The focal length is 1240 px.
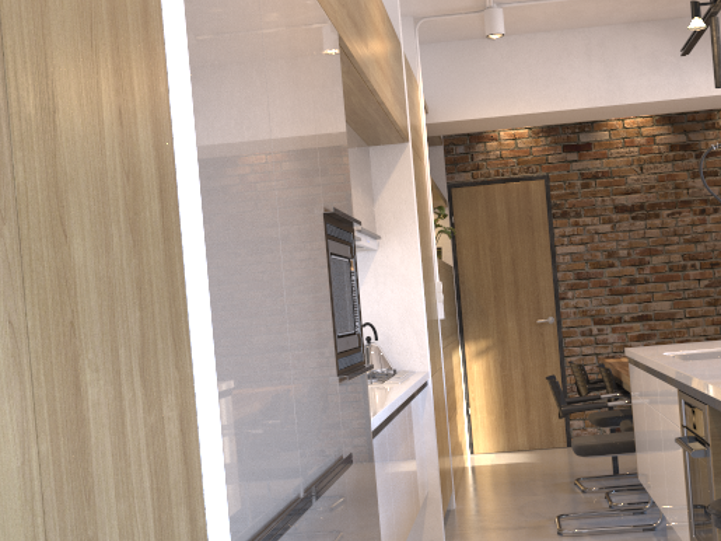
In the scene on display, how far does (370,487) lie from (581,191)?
6.55m

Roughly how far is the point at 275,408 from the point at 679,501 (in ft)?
8.13

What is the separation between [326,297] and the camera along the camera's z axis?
294cm

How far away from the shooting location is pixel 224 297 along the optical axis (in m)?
1.90

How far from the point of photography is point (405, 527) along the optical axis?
4.77 metres

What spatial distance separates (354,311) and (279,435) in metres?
1.26

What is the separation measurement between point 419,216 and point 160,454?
4905 millimetres

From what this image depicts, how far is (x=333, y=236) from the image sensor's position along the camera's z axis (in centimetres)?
323

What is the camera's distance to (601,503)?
6.87 m

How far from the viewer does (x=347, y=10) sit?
3929 millimetres

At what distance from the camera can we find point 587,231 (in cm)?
962

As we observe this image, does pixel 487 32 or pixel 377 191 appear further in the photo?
pixel 487 32

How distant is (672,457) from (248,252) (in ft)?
8.85

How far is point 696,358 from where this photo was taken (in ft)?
16.6

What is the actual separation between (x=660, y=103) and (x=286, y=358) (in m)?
6.08

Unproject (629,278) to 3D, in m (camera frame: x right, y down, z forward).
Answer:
(2.09, 0.06, 9.57)

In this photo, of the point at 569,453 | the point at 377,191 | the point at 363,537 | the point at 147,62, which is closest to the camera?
the point at 147,62

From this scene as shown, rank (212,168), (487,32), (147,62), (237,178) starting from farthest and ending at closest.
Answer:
(487,32), (237,178), (212,168), (147,62)

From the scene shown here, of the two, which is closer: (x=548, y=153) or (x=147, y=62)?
(x=147, y=62)

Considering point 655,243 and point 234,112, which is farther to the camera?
point 655,243

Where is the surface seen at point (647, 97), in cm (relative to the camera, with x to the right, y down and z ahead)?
(182, -110, 786)

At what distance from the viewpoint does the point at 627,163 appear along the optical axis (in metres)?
9.59

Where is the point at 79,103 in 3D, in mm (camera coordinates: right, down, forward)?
(-295, -175, 1326)
